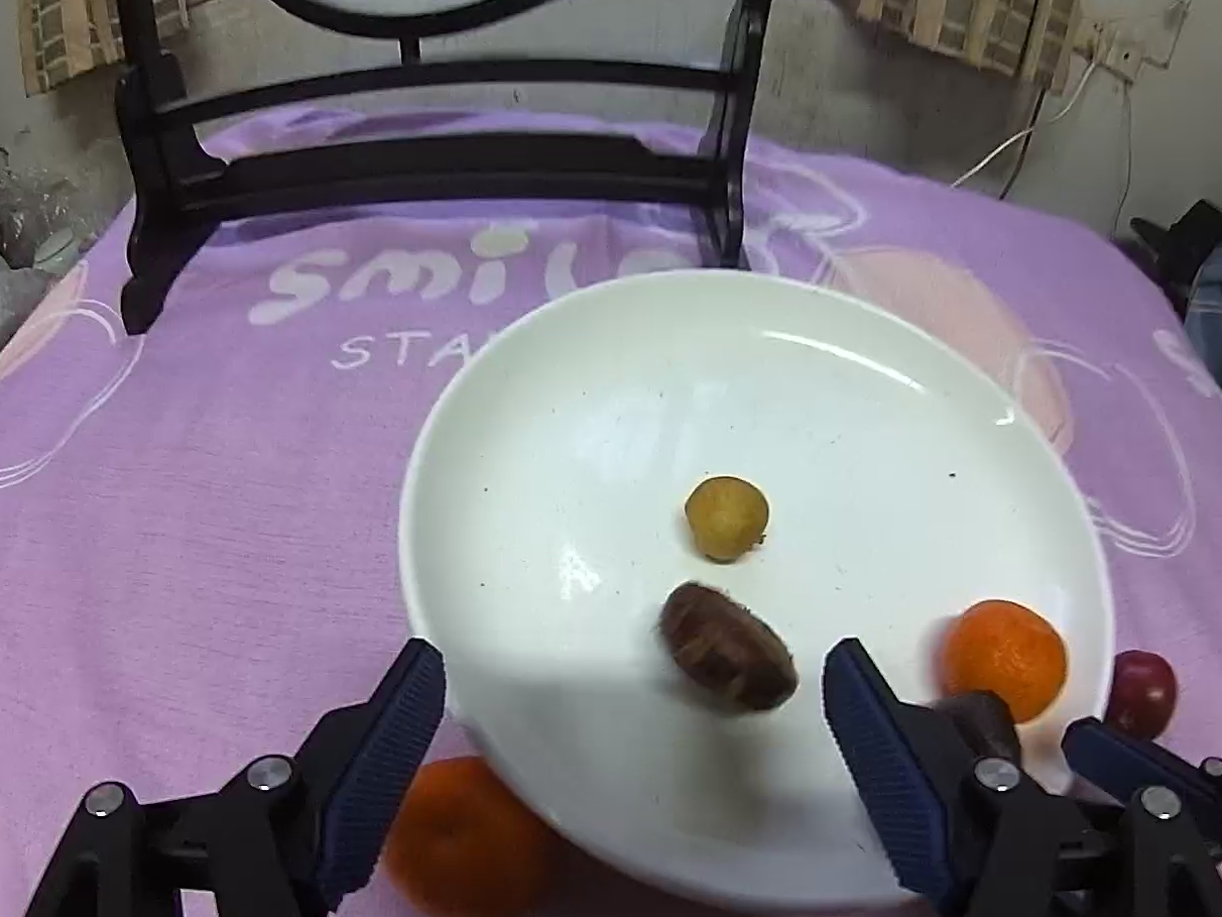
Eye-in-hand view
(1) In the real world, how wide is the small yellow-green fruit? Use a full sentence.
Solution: Width-wise, the small yellow-green fruit comes in at 2.7 cm.
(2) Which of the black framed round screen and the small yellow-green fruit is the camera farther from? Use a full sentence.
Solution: Given the black framed round screen and the small yellow-green fruit, the farther one from the lens is the black framed round screen.
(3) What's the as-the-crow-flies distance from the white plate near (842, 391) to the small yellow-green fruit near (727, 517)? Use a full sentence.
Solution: In the real scene, the white plate and the small yellow-green fruit are separated by 10.7 cm, point to point.
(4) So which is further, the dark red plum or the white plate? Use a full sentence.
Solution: In this photo, of the dark red plum and the white plate, the more distant one is the white plate.
